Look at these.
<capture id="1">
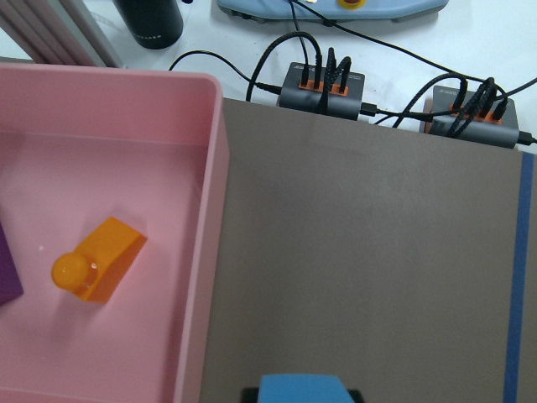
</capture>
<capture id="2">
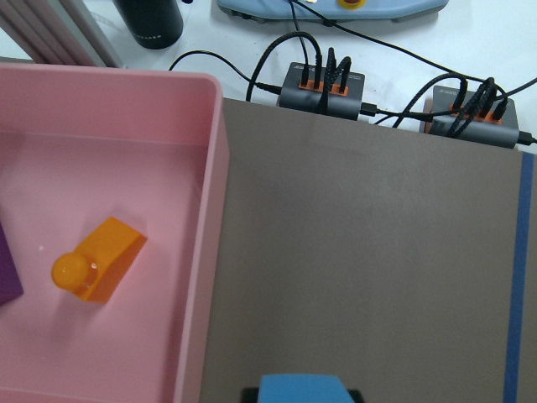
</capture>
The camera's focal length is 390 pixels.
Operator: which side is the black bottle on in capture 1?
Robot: left
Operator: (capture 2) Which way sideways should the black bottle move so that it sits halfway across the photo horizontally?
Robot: right
